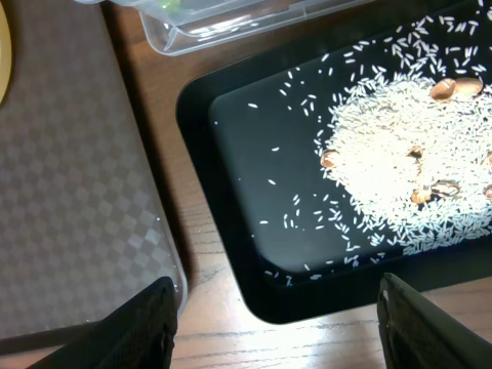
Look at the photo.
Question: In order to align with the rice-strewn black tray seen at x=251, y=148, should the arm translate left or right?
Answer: left

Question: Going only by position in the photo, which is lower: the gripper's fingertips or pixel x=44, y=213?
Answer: the gripper's fingertips

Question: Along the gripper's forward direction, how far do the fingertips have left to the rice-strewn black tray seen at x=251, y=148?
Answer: 7.1 inches

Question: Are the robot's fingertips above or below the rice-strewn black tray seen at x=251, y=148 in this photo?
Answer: below

